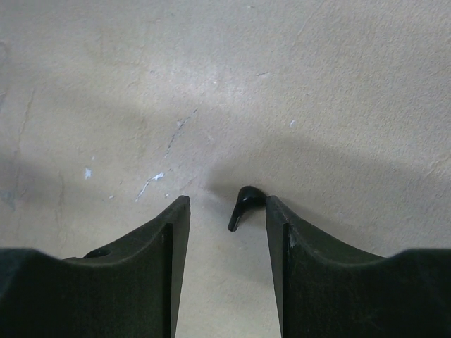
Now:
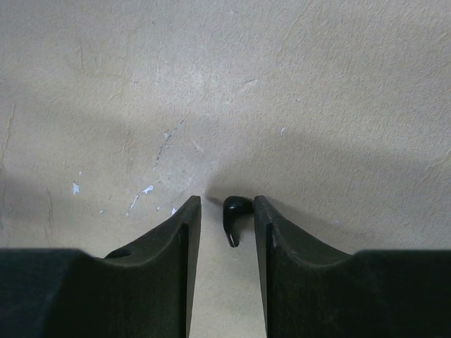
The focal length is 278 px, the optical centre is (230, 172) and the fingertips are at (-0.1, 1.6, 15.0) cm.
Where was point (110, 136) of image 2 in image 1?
[124, 123]
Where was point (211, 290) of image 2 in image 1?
[214, 278]
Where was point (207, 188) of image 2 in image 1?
[216, 177]
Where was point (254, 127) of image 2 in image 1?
[264, 119]
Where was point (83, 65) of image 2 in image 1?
[102, 53]
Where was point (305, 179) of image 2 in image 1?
[312, 171]
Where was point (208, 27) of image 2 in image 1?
[225, 21]
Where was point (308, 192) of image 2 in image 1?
[314, 184]
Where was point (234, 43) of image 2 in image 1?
[249, 36]
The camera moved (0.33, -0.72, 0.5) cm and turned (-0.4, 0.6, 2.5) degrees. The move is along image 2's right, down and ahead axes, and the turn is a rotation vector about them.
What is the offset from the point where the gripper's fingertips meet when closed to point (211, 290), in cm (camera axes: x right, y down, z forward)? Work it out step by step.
Same point in image 1: (214, 278)
Lens distortion: small, but the shift is too small to rely on once the turn is undone
Estimated depth ≈ 17.9 cm
Right of the camera = (x - centre x) * depth / focal length = (211 - 230) * 17.9 / 278 = -1.2 cm
Down from the camera = (y - centre y) * depth / focal length = (290 - 172) * 17.9 / 278 = 7.6 cm
Offset = (right, down, depth) - fingertips = (-1.2, 7.6, 17.9) - (-0.1, 1.6, 15.0) = (-1.1, 6.0, 2.9) cm
If I closed now, would that point be between the fingertips? no
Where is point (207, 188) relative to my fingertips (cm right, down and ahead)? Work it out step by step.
Same point in image 1: (216, 177)
Lens distortion: small
With the camera's turn undone = (216, 177) rotated by (0.4, -0.6, -2.5) degrees = (213, 176)
Shift in y = 176 - 188 = -12 px
Pixels from centre = 176 - 172 = 4 px
Depth = (focal length * move down - pixels from centre * move ahead) / shift = (278 * (-0.72) - 4 * 0.5) / (-12) = (-200.16 - 2) / (-12) = -202.16 / (-12) = 16.8 cm
Right of the camera = (x - centre x) * depth / focal length = (207 - 230) * 16.8 / 278 = -1.4 cm
Down from the camera = (y - centre y) * depth / focal length = (188 - 172) * 16.8 / 278 = 1.0 cm
Offset = (right, down, depth) - fingertips = (-1.4, 1.0, 16.8) - (-0.1, 1.6, 15.0) = (-1.3, -0.6, 1.8) cm
If I closed now, would that point be between the fingertips? no
